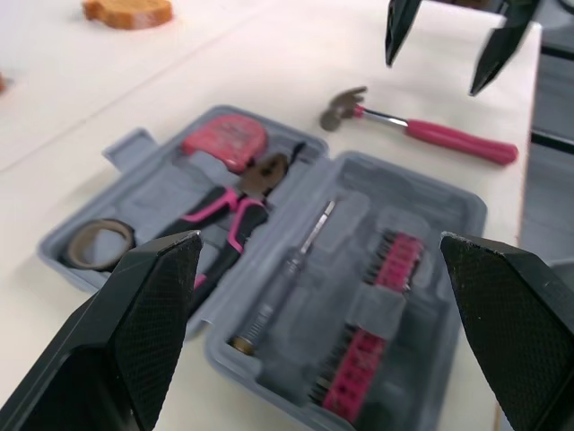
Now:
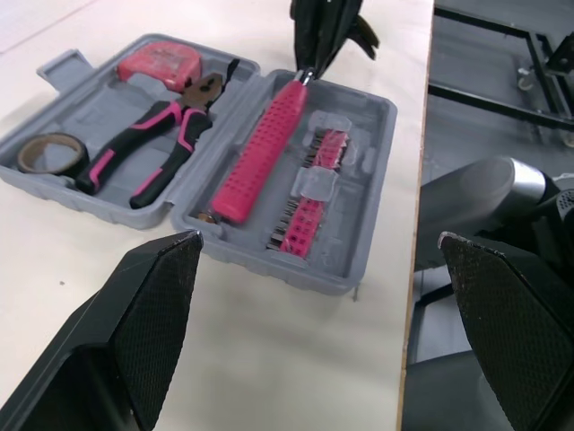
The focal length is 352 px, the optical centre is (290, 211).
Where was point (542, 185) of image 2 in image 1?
out of view
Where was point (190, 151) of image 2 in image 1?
[239, 252]
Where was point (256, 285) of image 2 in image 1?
out of view
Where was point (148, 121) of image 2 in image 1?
[200, 212]
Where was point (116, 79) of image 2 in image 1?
[180, 155]
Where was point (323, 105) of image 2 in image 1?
[397, 196]
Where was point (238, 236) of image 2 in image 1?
[277, 378]
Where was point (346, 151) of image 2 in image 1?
[419, 266]
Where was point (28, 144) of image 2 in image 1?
[82, 230]
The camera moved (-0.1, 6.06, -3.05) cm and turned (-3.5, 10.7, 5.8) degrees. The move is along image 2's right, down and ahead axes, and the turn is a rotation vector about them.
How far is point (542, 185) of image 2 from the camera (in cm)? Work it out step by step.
Match in image 1: out of view, so can't triangulate
Depth ~ 35.8 cm
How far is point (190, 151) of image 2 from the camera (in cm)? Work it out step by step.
Match in image 1: (239, 252)
Lens distortion: small
Corrected for the turn = (239, 252) rotated by (3.5, -10.7, -5.8) degrees = (173, 240)
Shift in y = 240 - 151 = 89 px
Pixels from centre = 240 - 211 = 29 px
Depth = (focal length * move down - pixels from centre * move ahead) / shift = (352 * 6.06 - 29 * (-3.05)) / 89 = (2133.12 - (-88.45)) / 89 = 2221.57 / 89 = 25.0 cm
